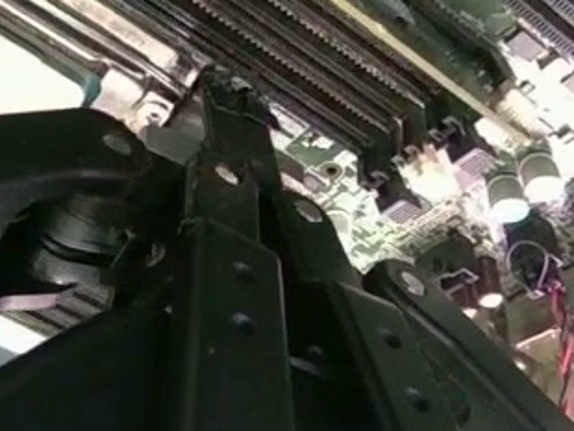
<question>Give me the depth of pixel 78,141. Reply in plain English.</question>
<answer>0.11 metres, roughly.</answer>
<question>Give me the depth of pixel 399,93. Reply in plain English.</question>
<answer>0.16 metres, roughly.</answer>
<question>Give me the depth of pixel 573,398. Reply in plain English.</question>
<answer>0.20 metres, roughly.</answer>
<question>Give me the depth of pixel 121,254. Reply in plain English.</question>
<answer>0.11 metres, roughly.</answer>
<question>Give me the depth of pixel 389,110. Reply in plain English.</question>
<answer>0.16 metres, roughly.</answer>
